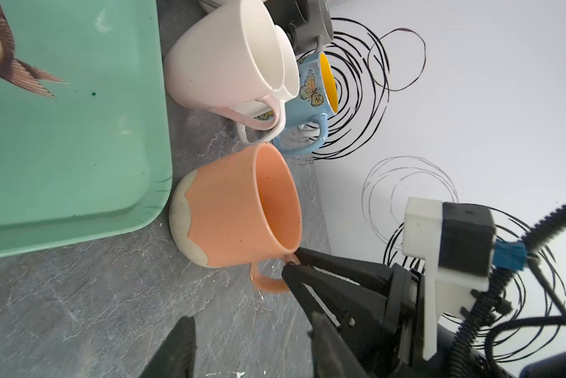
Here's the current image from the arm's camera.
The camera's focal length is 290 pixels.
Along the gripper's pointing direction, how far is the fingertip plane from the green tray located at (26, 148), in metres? 0.090
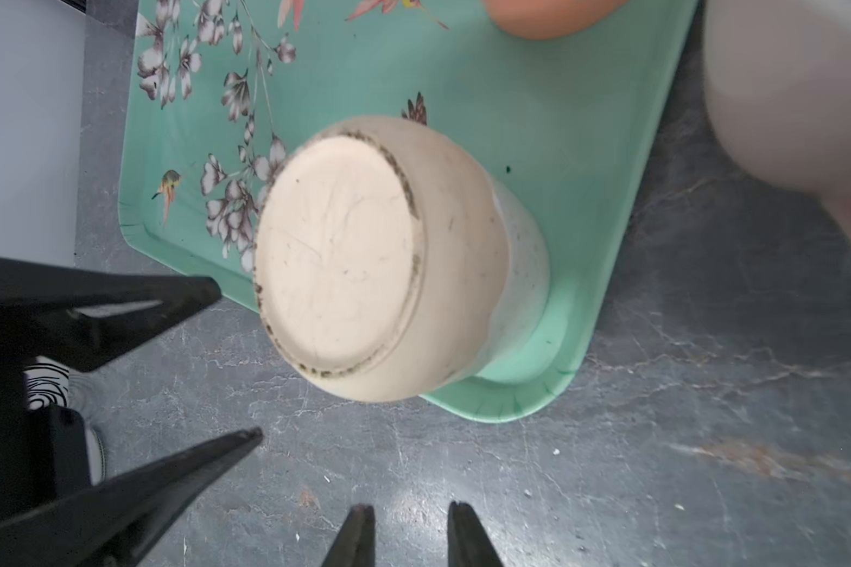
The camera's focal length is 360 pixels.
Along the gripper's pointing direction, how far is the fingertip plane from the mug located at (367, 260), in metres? 0.032
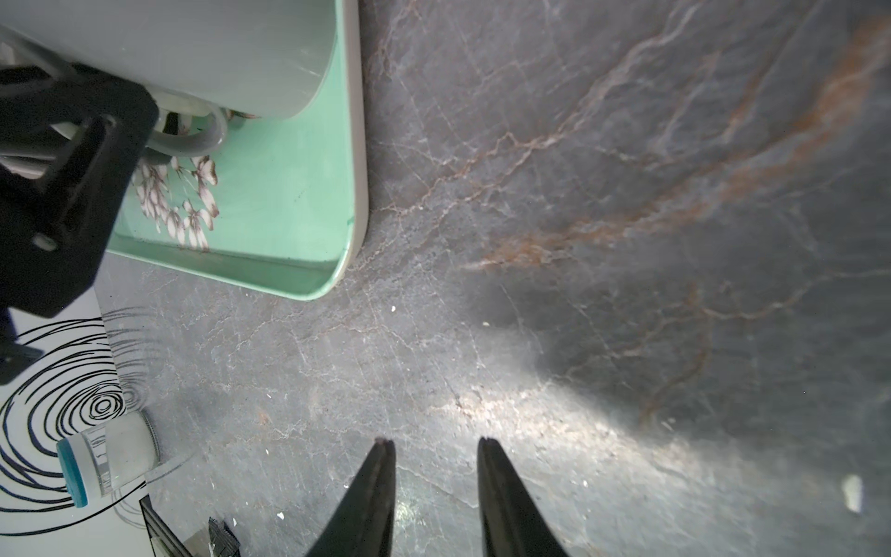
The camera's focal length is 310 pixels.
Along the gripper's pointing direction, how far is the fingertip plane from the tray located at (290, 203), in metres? 0.104
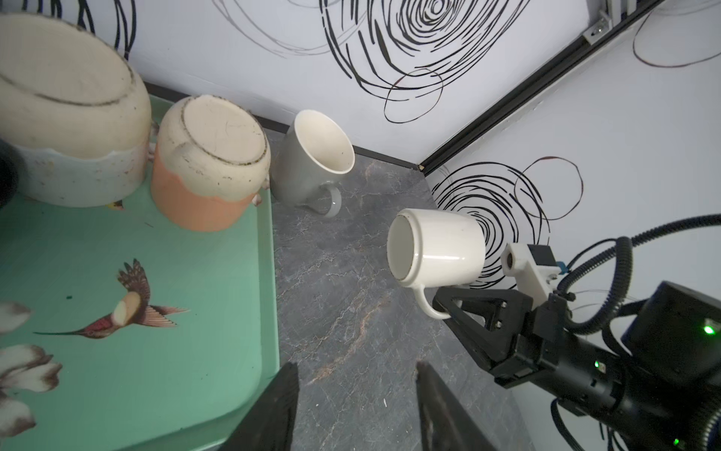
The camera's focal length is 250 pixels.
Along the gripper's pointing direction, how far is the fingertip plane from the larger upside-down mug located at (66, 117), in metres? 0.099
